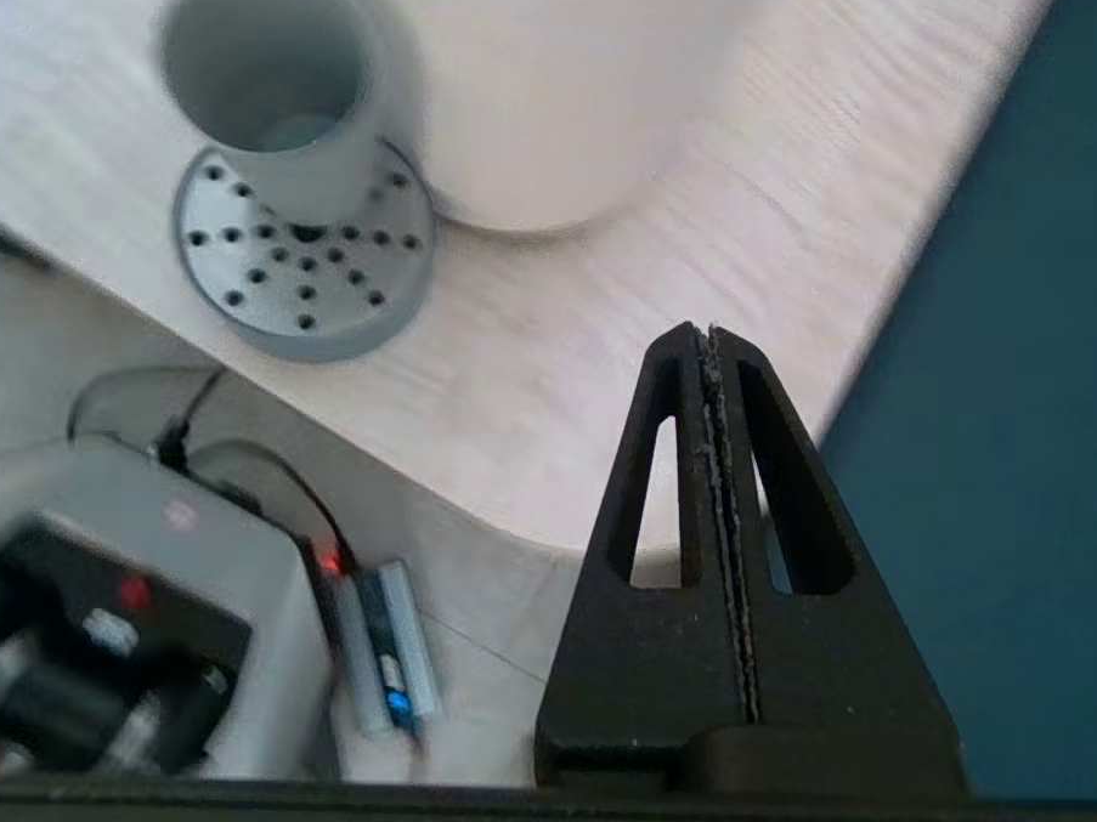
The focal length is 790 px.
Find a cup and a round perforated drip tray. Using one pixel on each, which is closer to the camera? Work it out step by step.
Cup: at (272, 73), depth ≈ 34.3 cm
Round perforated drip tray: at (316, 289), depth ≈ 38.8 cm
Compare the depths: 34.3 < 38.8
Answer: cup
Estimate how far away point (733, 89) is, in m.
0.52
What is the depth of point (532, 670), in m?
1.16
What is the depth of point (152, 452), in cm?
91.3
